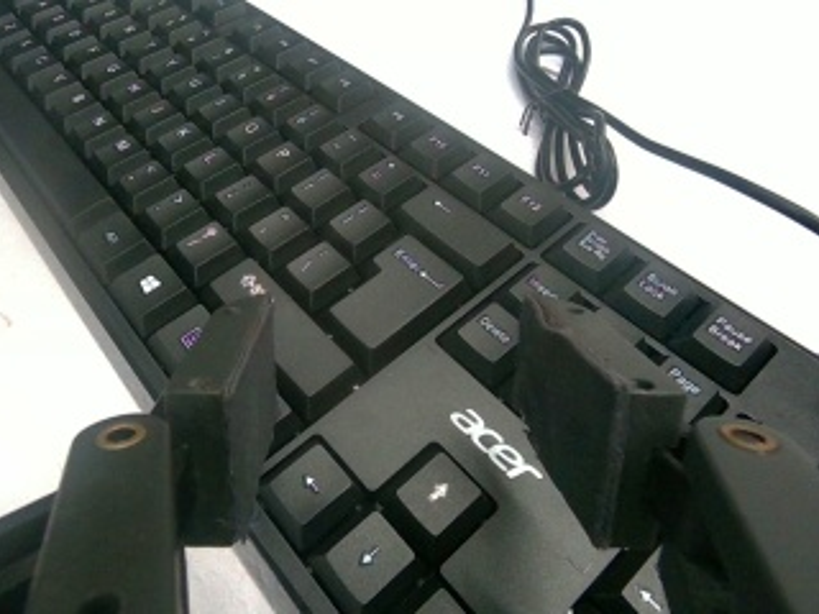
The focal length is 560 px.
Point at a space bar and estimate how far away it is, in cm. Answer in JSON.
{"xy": [70, 190], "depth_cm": 17.8}
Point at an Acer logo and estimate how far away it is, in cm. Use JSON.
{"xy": [508, 459], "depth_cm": 12.1}
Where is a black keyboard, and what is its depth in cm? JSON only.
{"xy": [226, 172], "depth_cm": 17.5}
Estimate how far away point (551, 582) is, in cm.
10.7
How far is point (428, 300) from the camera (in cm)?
14.2
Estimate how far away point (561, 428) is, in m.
0.08
